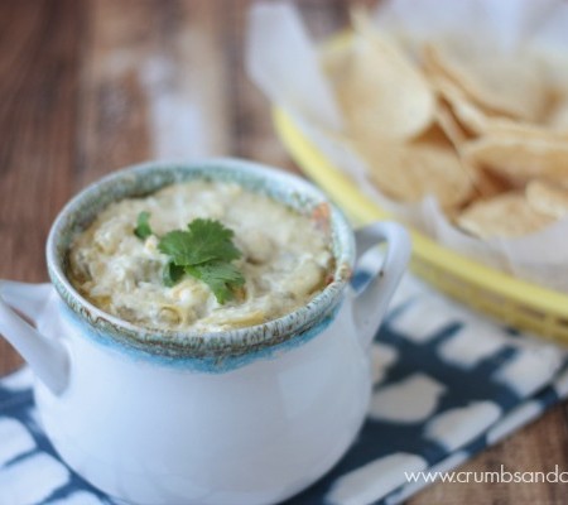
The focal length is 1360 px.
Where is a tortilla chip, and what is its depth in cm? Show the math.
Position in the image: (379, 87)
Endpoints: (349, 44), (414, 136)
Size in pixels = sqrt((414 - 349)^2 + (136 - 44)^2) = 113 px
Actual size ≈ 5.5 cm
Distance = focal length * actual size / size in pixels = 1360 * 5.5 / 113 = 66.2 cm
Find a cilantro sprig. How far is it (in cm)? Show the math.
Position in the image: (198, 255)
Endpoints: (138, 220), (244, 280)
Size in pixels = sqrt((244 - 138)^2 + (280 - 220)^2) = 122 px
Actual size ≈ 4.0 cm
Distance = focal length * actual size / size in pixels = 1360 * 4.0 / 122 = 44.6 cm
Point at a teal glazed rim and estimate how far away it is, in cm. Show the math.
Position in the image: (196, 340)
Endpoints: (47, 251), (350, 269)
Size in pixels = sqrt((350 - 47)^2 + (269 - 251)^2) = 304 px
Actual size ≈ 10.0 cm
Distance = focal length * actual size / size in pixels = 1360 * 10.0 / 304 = 44.7 cm
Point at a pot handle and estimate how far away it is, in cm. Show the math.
Position in the image: (383, 278)
Endpoints: (365, 346), (390, 222)
Size in pixels = sqrt((390 - 365)^2 + (346 - 222)^2) = 126 px
Actual size ≈ 4.4 cm
Distance = focal length * actual size / size in pixels = 1360 * 4.4 / 126 = 47.5 cm
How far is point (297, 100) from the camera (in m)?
0.655
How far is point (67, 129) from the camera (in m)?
0.689
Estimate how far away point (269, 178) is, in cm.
49.0
